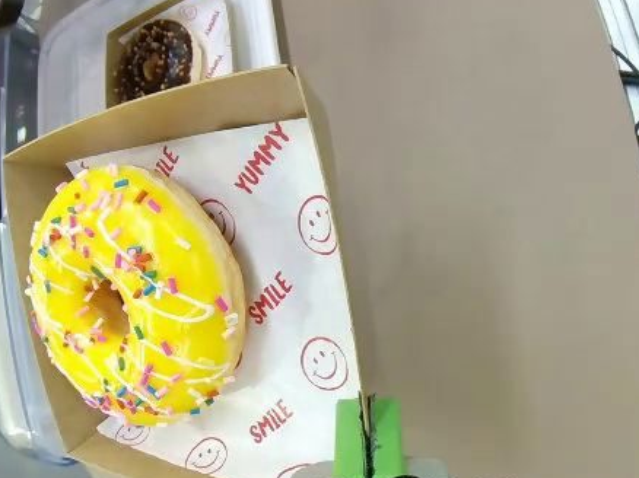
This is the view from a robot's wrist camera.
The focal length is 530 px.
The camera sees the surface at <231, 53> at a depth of 44 centimetres.
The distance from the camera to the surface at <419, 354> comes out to 39 centimetres.
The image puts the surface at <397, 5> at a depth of 40 centimetres.
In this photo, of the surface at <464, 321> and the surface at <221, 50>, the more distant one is the surface at <221, 50>.
